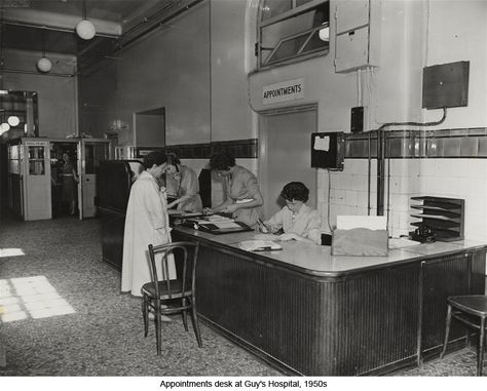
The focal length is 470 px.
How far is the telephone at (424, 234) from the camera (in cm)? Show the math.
Opposite edges: (411, 235), (435, 235)
Real size parallel to the image plane ≈ 20.9 cm
Size in pixels = 435 − 411 = 24 px
Depth = focal length × real size / size in pixels = 470 × 20.9 / 24 = 409.3 cm
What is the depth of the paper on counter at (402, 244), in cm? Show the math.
Opposite edges: (388, 245), (420, 243)
Real size parallel to the image plane ≈ 26.1 cm
Size in pixels = √((420 − 388)² + (245 − 243)²) = 32 px
Depth = focal length × real size / size in pixels = 470 × 26.1 / 32 = 383.3 cm
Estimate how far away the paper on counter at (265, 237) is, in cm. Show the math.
Opposite edges: (254, 236), (279, 238)
Real size parallel to the image plane ≈ 21.8 cm
Size in pixels = √((279 − 254)² + (238 − 236)²) = 25 px
Depth = focal length × real size / size in pixels = 470 × 21.8 / 25 = 409.8 cm
